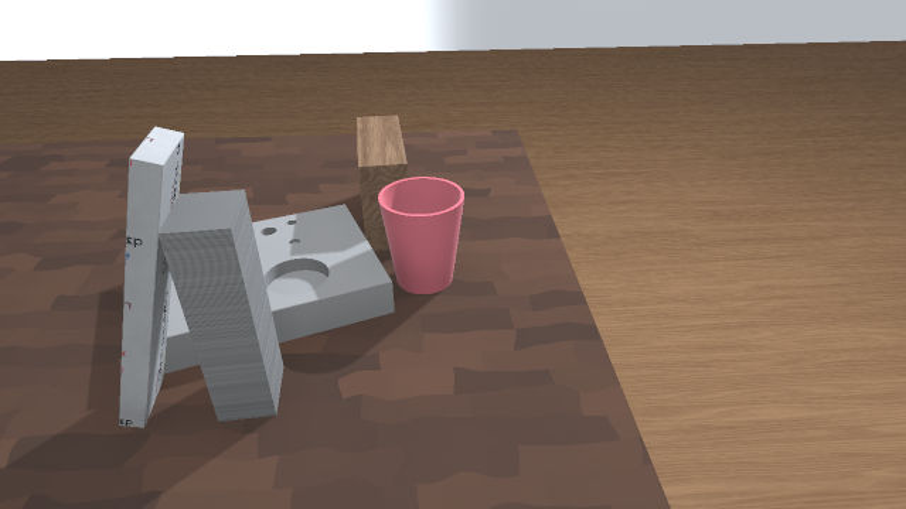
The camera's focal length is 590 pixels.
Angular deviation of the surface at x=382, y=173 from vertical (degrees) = 2
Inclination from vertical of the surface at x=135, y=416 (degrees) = 0
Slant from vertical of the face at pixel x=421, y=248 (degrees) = 8
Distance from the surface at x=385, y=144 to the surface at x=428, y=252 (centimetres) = 14
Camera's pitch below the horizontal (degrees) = 33
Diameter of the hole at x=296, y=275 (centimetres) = 5
